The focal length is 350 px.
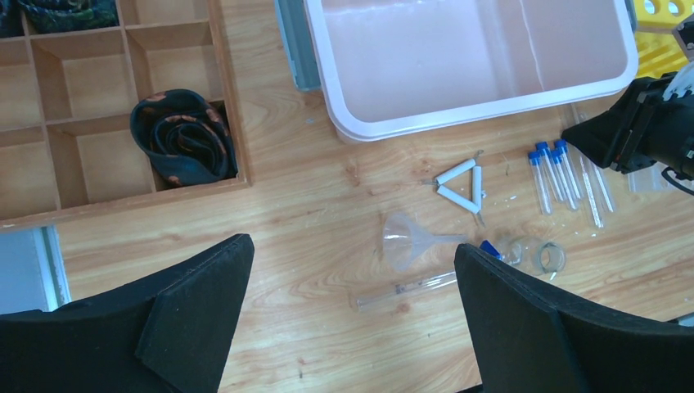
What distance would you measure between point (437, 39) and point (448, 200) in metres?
0.203

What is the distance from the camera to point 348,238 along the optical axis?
0.415 meters

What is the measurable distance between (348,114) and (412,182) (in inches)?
7.07

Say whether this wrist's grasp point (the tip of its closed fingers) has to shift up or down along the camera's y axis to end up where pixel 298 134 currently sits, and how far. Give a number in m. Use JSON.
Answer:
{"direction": "up", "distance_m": 0.095}

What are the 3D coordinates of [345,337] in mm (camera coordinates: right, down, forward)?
(-9, 159, 407)

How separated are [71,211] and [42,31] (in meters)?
0.176

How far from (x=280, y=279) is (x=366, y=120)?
0.210m

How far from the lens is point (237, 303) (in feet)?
0.440

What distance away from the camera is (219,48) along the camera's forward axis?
0.359 metres

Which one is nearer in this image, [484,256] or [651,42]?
[484,256]

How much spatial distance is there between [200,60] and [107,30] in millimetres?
89

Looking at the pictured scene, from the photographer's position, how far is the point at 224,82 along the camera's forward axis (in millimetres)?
357

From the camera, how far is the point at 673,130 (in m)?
0.334

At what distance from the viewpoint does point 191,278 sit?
0.096 meters

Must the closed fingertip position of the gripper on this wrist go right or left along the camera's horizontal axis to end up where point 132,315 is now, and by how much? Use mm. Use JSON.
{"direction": "left", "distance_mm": 44}

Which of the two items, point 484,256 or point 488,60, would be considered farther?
point 488,60

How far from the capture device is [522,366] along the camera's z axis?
0.087 meters

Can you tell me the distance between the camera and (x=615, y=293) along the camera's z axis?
0.463 metres

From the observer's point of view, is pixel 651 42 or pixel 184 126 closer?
pixel 184 126

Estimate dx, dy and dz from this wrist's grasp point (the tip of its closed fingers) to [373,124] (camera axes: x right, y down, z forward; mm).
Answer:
(17, -78, 128)

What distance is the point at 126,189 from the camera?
1.240 feet

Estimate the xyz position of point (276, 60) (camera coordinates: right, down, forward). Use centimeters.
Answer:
(-9.1, -16.4, 41.5)

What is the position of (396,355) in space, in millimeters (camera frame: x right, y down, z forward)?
(51, 183, 414)

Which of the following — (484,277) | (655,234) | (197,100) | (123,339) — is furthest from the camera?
(655,234)

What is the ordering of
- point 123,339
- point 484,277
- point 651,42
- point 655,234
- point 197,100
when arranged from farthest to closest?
point 655,234, point 651,42, point 197,100, point 484,277, point 123,339

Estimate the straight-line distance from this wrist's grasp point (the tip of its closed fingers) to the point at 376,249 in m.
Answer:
0.274

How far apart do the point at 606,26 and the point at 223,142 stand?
381 mm
